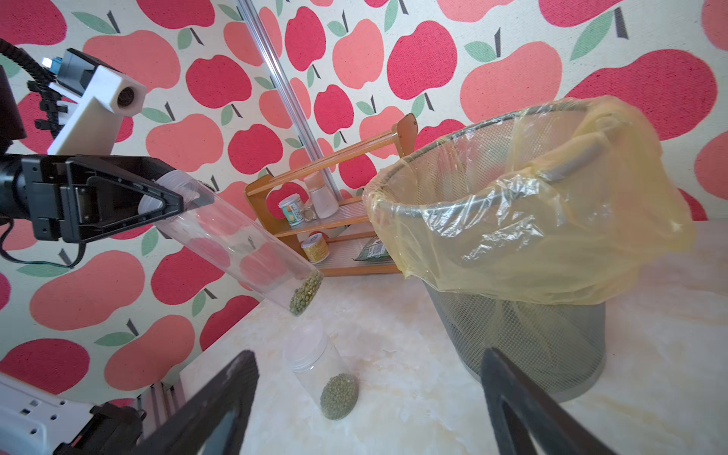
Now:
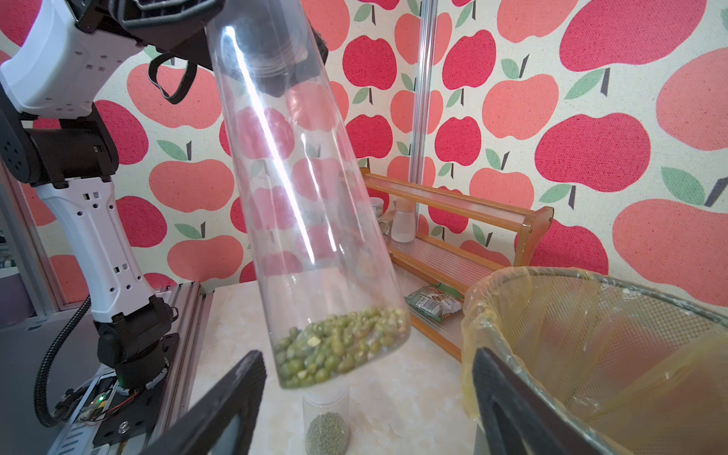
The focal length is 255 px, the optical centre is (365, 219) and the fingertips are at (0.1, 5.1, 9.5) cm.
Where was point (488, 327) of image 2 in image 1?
[380, 202]
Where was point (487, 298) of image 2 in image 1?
[375, 189]
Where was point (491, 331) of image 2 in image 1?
[384, 203]
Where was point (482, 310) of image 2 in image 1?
[373, 196]
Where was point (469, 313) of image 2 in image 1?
[367, 204]
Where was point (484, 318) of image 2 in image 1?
[375, 199]
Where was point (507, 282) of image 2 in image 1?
[393, 175]
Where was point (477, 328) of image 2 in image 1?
[374, 207]
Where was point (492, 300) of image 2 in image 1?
[383, 189]
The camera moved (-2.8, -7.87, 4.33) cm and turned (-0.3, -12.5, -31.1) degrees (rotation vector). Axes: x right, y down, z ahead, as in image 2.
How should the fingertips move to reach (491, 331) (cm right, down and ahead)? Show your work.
In image 1: (384, 203)
Lens distortion: small, but non-square pixels can throw off triangulation
Estimated depth ≈ 21.3 cm
Right of the camera ≈ 10.5 cm
Down from the camera ≈ 8.7 cm
Offset = (right, down, depth) - fingertips = (10.5, 8.7, 21.3) - (0.1, 5.1, 9.5) = (10.4, 3.6, 11.8) cm
Would the fingertips close on that exact spot? no
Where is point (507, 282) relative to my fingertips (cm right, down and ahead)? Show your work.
In image 1: (393, 175)
Lens distortion: small, but non-square pixels can throw off triangulation
Estimated depth ≈ 29.2 cm
Right of the camera ≈ 16.3 cm
Down from the camera ≈ 6.7 cm
Offset = (right, down, depth) - fingertips = (16.3, 6.7, 29.2) - (0.1, 5.1, 9.5) = (16.2, 1.6, 19.7) cm
Would the fingertips close on that exact spot? no
